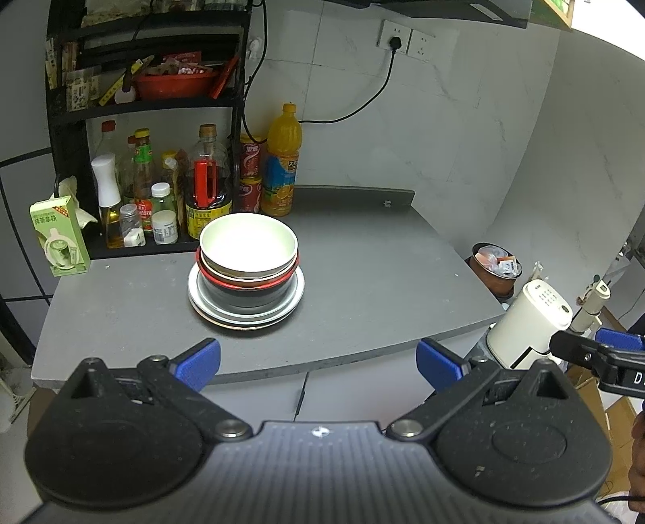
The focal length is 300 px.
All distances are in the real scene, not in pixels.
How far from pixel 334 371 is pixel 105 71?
76.7 cm

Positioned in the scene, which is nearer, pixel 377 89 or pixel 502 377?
pixel 502 377

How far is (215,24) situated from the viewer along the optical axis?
435mm

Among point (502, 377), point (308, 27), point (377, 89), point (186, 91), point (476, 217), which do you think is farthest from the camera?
point (476, 217)

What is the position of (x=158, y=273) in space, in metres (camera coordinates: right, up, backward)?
(-0.313, -0.013, -0.518)

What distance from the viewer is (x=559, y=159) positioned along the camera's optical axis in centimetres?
82.0

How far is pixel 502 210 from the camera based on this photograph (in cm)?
113.3

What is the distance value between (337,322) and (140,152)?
49.2 centimetres

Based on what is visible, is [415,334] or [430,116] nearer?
[415,334]

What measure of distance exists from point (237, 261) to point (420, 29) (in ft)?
2.44

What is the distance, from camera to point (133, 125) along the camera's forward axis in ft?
1.73

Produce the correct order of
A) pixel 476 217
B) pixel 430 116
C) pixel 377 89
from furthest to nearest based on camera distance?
pixel 476 217, pixel 430 116, pixel 377 89

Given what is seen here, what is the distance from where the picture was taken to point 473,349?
0.85 metres

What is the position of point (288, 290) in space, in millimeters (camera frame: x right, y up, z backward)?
(-52, -38, -486)

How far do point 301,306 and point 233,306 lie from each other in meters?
0.14

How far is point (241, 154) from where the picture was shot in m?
0.63

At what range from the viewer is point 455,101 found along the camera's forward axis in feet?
2.46

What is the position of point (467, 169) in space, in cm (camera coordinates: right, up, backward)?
(52.8, 34.9, -94.6)

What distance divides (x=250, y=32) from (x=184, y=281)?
542mm

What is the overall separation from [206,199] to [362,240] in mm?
376

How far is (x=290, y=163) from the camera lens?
0.66 metres

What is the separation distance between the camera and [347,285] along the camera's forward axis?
0.59 metres

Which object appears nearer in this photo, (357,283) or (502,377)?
(502,377)
